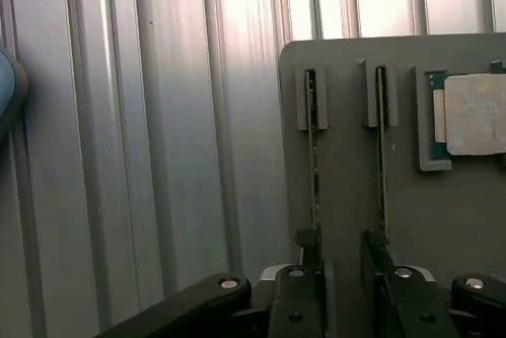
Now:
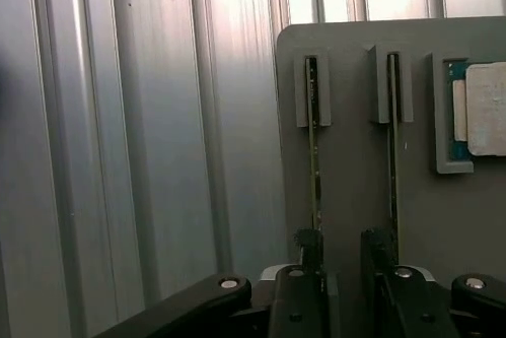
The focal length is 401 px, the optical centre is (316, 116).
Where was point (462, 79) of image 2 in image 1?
[441, 89]
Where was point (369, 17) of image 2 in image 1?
[361, 33]
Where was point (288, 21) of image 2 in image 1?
[290, 37]
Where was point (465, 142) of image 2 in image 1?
[445, 143]
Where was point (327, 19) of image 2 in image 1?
[324, 35]
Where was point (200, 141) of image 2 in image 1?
[213, 143]
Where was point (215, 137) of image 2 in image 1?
[226, 139]
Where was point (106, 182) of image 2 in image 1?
[130, 179]
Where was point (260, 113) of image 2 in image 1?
[265, 118]
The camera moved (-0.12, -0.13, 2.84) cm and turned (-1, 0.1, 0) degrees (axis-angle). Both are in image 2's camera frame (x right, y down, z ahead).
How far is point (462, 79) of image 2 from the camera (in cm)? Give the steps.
Same point in image 1: (441, 89)
Lens distortion: small
Without the rotation = (441, 89) rotated by (1, -0.1, 0) degrees = (440, 82)
Disparity in x = 440 - 462 = -22 px
Pixels from centre = 440 - 316 = 124 px
Depth = (focal length × move right - pixels from centre × move ahead) / disparity = (401 × (-0.12) - 124 × 2.84) / (-22) = (-48.12 - 352.16) / (-22) = -400.28 / (-22) = 18.2 cm
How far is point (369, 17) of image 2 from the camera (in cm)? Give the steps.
Same point in image 1: (361, 33)
Lens distortion: small
Without the rotation = (361, 33) rotated by (1, -0.1, 0) degrees = (360, 26)
Disparity in x = 360 - 369 = -9 px, too small to triangulate
Depth ≈ 20.4 cm
